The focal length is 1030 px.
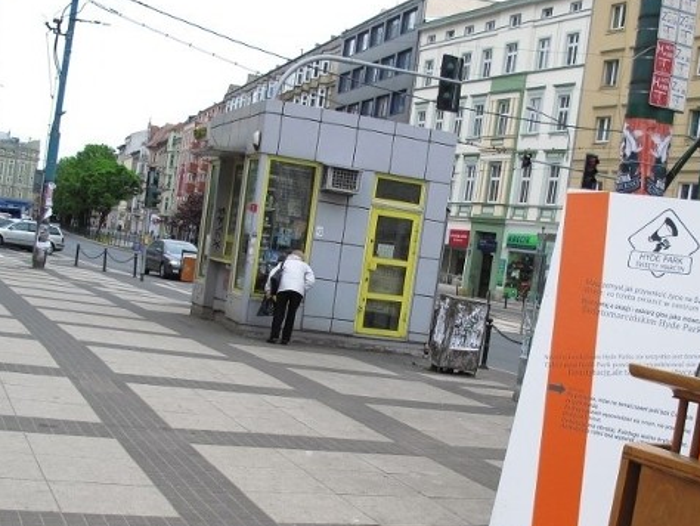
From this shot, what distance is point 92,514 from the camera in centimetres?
569

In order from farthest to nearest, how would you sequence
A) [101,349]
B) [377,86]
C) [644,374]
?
[377,86]
[101,349]
[644,374]

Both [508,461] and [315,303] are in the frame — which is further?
[315,303]

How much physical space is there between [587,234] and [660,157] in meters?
2.10

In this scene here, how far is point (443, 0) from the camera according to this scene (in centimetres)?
7277

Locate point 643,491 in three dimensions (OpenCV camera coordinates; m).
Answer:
(1.34, 1.04, 4.65)

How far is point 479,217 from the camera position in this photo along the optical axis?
198ft

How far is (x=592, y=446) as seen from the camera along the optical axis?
641 centimetres

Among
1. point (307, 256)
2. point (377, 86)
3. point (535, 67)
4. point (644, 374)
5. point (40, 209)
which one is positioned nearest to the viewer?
point (644, 374)

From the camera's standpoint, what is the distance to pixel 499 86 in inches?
2363

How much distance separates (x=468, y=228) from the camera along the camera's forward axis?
201 ft

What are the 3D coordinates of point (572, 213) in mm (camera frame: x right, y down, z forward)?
(1431, -316, 6667)

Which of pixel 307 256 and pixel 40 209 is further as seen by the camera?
pixel 40 209

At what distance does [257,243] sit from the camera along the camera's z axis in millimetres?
16872

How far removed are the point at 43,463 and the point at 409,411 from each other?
537 cm

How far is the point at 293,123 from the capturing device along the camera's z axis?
55.3ft

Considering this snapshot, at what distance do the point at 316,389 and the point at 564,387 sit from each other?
577cm

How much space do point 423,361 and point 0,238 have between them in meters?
33.8

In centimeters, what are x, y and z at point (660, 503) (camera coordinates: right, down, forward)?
(140, 108, 456)

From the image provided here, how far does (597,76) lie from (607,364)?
48.2m

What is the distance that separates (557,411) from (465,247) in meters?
55.5

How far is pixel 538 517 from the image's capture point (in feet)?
20.9

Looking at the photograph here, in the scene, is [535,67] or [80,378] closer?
[80,378]
